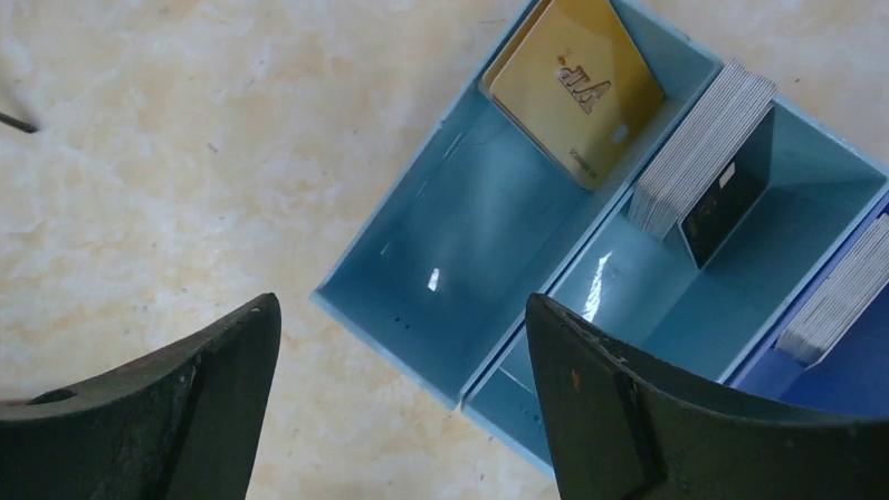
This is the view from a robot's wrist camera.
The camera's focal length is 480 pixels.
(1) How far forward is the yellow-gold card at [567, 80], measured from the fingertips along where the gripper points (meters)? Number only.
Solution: 0.087
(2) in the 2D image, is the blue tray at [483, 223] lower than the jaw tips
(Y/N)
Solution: N.
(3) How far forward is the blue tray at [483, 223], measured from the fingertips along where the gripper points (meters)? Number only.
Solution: 0.091
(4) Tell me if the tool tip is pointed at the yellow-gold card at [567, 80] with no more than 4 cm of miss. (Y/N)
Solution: N.
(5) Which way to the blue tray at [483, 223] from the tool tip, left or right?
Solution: right
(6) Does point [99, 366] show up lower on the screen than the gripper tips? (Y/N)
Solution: Y.
